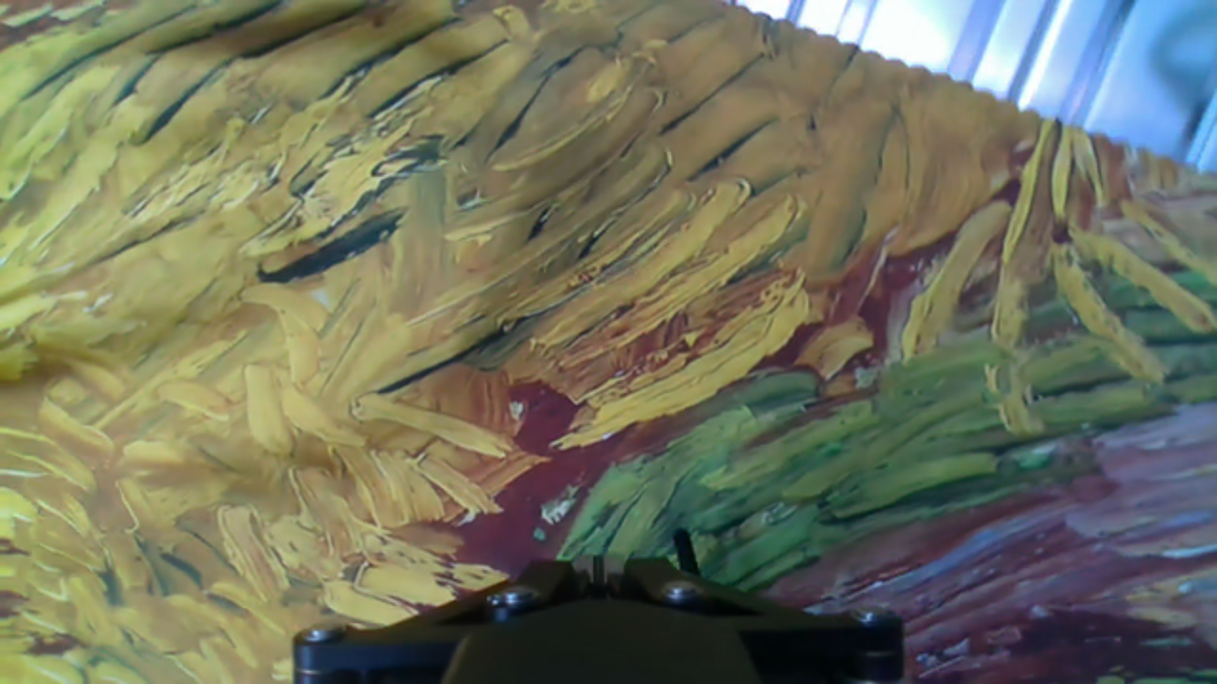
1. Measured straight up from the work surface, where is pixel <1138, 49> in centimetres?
Its height is 0.0 centimetres.
